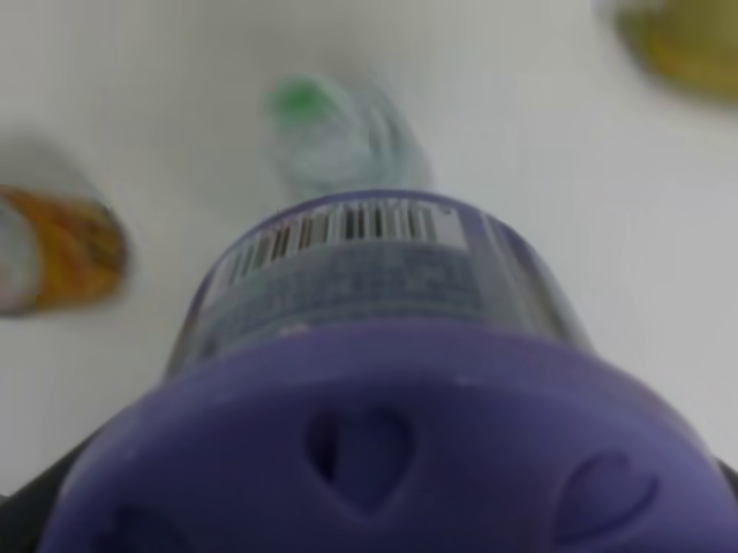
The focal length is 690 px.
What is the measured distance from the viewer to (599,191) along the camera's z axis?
37.9cm

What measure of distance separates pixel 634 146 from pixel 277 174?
199mm

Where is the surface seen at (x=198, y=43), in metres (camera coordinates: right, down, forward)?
(-0.099, -0.140, 0.413)

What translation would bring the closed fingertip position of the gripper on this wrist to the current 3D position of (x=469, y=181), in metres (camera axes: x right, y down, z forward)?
(0.053, -0.087, 0.270)

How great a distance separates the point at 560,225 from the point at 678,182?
0.06 metres

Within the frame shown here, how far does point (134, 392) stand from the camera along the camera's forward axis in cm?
42.9

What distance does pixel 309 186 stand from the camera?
0.40 metres

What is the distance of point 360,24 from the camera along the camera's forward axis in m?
0.40

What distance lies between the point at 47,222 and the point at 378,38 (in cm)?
20.8

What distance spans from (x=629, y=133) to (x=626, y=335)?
0.11 metres

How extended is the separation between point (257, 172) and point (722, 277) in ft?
0.86

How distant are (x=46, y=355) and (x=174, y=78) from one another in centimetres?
18.9

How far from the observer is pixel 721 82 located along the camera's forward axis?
331 mm

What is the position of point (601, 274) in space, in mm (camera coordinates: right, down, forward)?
(128, -3, 381)

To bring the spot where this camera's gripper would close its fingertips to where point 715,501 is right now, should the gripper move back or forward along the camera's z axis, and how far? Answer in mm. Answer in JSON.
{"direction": "back", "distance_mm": 26}

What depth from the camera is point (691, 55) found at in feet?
1.09

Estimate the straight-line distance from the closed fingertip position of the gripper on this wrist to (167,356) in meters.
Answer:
0.33

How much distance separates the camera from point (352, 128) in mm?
399

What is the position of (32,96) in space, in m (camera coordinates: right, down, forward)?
(-0.206, -0.114, 0.434)

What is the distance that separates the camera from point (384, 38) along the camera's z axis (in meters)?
0.39

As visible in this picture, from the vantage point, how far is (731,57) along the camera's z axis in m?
0.33

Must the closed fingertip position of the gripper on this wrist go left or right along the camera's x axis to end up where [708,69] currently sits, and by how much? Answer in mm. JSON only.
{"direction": "right", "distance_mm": 157}
